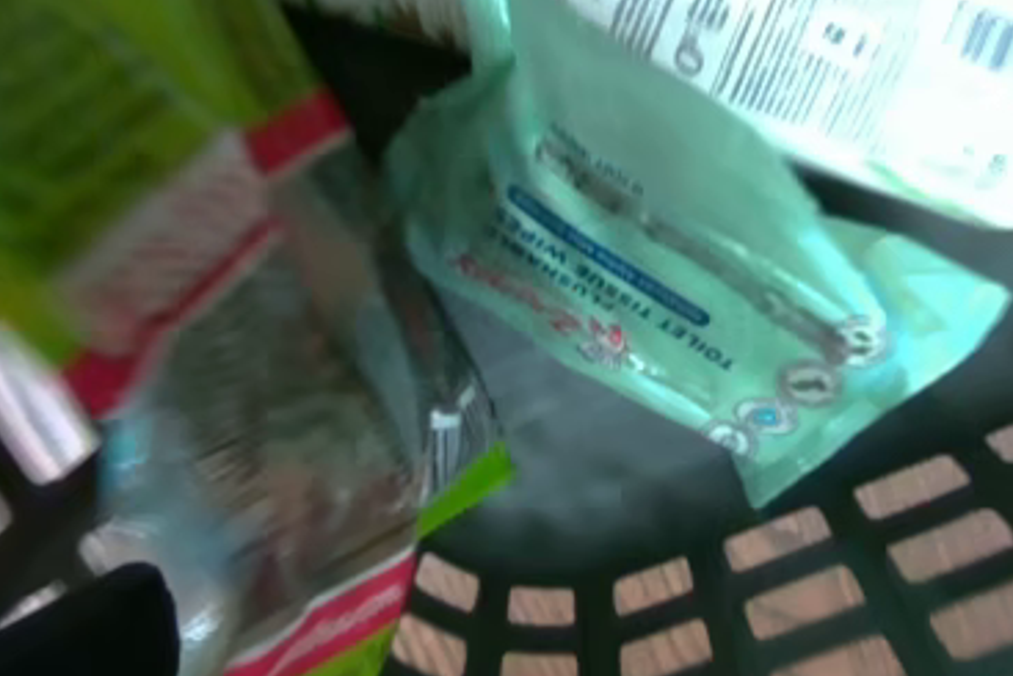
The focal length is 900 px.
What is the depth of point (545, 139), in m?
0.180
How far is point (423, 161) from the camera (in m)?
0.195
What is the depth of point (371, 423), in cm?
15.6
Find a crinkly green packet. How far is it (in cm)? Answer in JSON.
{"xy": [611, 213], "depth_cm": 18.4}
